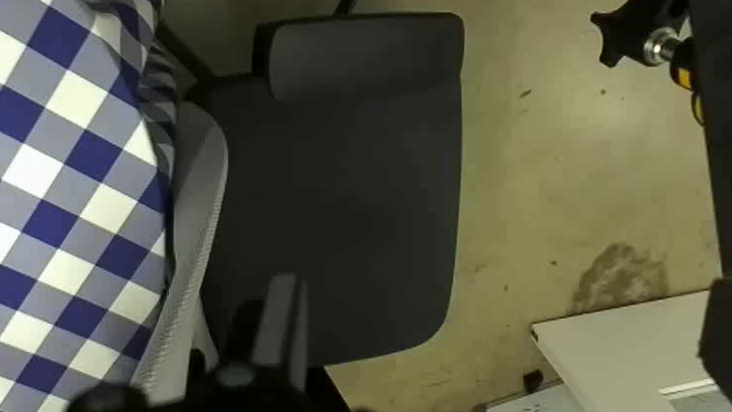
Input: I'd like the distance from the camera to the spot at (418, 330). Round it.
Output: 121 centimeters
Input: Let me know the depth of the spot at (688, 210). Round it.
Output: 187 centimeters
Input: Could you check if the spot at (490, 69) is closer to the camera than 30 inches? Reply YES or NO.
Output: NO
